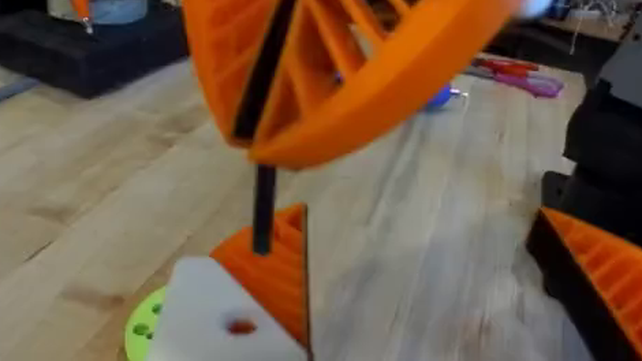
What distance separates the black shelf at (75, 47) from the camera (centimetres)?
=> 56.8 centimeters.
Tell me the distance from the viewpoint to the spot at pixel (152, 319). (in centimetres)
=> Looks like 31.7 centimeters.
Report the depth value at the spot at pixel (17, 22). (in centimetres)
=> That's 61.1 centimeters.
